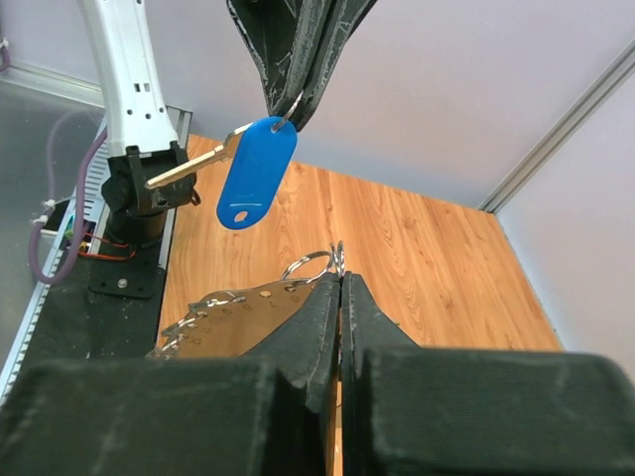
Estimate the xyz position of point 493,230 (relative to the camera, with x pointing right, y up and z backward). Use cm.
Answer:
(40.5, 1.7, -95.7)

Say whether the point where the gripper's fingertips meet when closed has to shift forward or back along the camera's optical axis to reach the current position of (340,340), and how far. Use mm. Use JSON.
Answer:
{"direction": "back", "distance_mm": 56}

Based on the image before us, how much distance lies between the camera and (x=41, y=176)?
1.894 feet

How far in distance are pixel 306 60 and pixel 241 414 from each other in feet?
0.436

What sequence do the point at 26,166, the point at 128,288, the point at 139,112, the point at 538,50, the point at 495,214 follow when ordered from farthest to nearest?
1. the point at 495,214
2. the point at 538,50
3. the point at 26,166
4. the point at 128,288
5. the point at 139,112

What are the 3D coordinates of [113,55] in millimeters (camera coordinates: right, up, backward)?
(-201, 181, -427)

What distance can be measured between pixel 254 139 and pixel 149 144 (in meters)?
0.357

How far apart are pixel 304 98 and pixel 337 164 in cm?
76.8

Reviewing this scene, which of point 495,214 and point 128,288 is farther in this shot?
point 495,214

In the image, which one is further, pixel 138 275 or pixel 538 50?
pixel 538 50

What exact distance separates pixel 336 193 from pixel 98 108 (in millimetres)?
425

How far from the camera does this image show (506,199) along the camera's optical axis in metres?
0.999

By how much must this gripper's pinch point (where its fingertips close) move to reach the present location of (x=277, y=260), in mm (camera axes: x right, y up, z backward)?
(-62, -16, -495)

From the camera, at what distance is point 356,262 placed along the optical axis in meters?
0.708

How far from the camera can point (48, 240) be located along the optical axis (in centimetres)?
52.0

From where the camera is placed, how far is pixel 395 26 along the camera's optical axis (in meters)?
0.704

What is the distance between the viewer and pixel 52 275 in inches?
19.48

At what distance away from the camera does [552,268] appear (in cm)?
85.0

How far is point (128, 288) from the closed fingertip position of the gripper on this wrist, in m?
0.431

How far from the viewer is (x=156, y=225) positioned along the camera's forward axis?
0.537 m

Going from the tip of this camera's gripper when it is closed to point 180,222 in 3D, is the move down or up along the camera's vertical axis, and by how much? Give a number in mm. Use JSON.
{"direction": "up", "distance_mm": 39}

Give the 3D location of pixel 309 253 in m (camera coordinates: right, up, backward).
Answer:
(-0.012, -0.024, -0.677)

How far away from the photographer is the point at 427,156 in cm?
91.2

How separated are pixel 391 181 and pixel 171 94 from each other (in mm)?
485

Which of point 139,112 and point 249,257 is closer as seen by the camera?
point 139,112

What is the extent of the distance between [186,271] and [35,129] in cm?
31.1

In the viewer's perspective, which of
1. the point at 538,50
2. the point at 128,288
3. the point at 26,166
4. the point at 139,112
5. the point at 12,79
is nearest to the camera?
the point at 139,112
